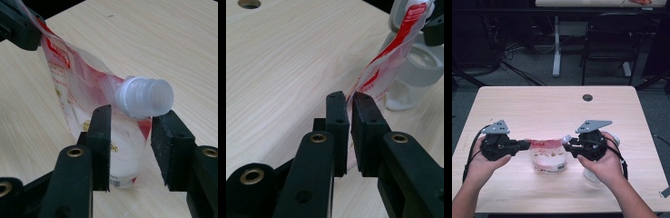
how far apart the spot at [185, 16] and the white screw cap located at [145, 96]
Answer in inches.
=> 17.6 in
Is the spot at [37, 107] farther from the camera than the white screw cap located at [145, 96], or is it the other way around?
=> the spot at [37, 107]
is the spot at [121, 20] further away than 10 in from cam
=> yes
